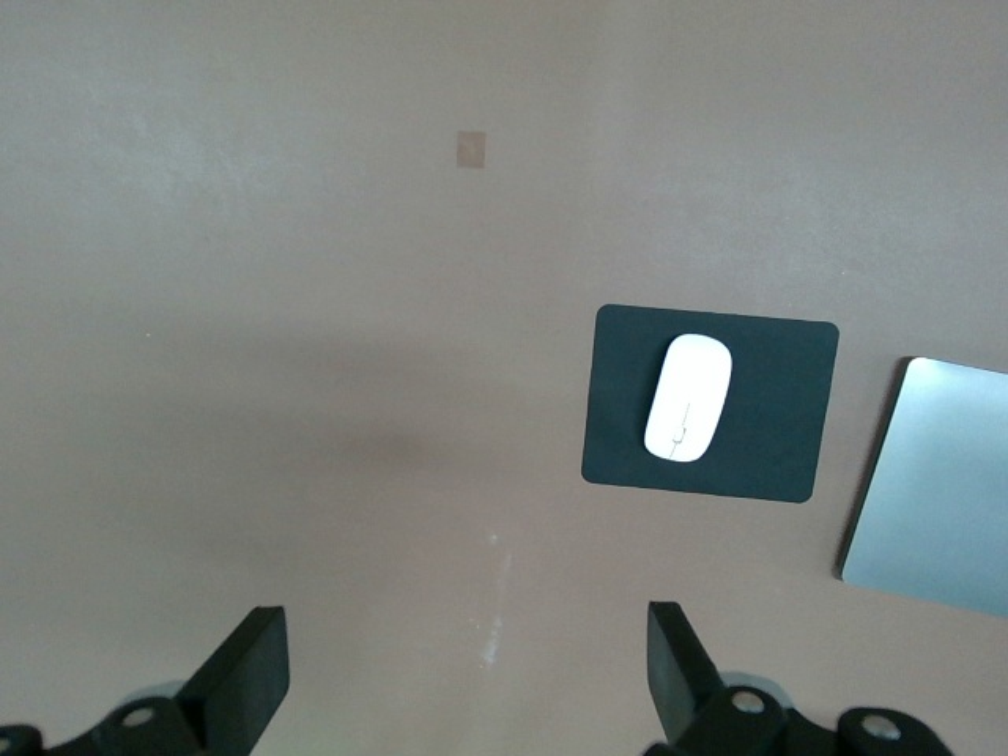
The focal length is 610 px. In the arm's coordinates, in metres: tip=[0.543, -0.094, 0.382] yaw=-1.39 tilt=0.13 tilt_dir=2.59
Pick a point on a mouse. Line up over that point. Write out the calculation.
Mouse: at (695, 378)
Where the gripper would land: (537, 372)
Offset right in the image ≈ 0.134 m
Offset up in the image ≈ -0.001 m
Image right, in the arm's axes = (cos(yaw), sin(yaw)) = (cos(-1.39), sin(-1.39)) = (0.180, -0.984)
Image up, in the arm's axes = (-sin(yaw), cos(yaw)) = (0.984, 0.180)
Move = offset right * image right + offset up * image up = 0.134 * (0.180, -0.984) + (-0.001) * (0.984, 0.180) = (0.023, -0.132) m
Goal = tip + move = (0.543, -0.094) + (0.023, -0.132) = (0.566, -0.226) m
Distance to move = sqrt(0.023^2 + (-0.132)^2) = 0.134 m
Lined up to begin with (within 0.02 m)? 0.134 >= 0.02, so no
